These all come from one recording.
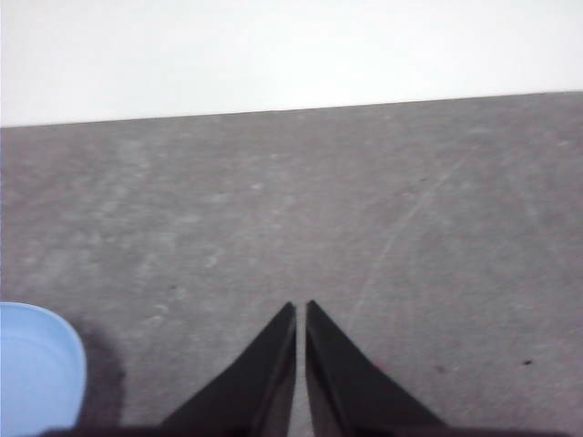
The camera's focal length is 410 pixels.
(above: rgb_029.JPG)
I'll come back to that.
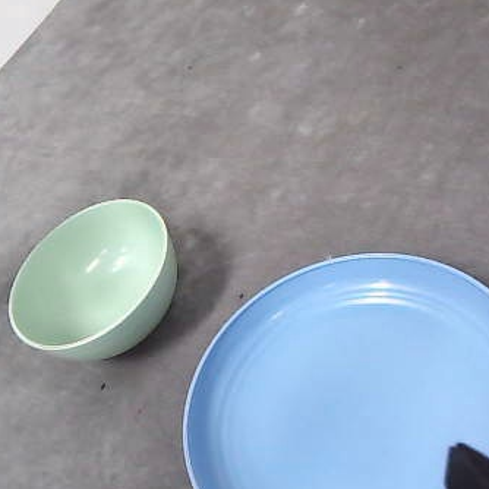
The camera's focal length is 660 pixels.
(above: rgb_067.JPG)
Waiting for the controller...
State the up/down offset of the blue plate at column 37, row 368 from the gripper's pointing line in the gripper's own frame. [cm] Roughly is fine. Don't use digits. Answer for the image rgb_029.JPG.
Down by eleven centimetres
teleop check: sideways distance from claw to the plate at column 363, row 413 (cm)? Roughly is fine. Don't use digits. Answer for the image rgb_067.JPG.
Right by nine centimetres
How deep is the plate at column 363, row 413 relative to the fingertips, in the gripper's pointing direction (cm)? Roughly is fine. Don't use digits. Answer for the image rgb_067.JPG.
Twenty-three centimetres
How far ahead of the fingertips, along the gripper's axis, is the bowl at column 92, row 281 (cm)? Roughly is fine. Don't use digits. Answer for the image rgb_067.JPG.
Forty-two centimetres
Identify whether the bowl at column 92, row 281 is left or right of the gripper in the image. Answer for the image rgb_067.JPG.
Left
